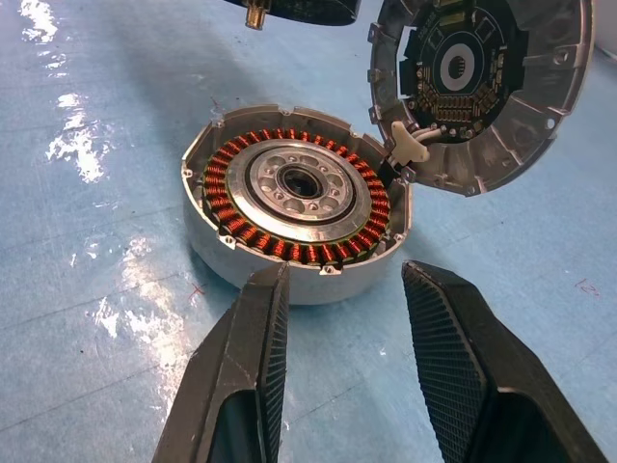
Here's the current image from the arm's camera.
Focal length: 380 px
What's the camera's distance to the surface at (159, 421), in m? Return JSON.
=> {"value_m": 0.121}
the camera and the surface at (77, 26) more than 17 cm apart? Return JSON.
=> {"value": true}
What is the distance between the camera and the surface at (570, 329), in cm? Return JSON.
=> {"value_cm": 17.9}
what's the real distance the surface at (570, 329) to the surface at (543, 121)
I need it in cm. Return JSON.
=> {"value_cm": 11.6}
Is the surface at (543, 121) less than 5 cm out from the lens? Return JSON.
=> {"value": false}
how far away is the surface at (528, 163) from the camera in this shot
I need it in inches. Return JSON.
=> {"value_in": 4.7}
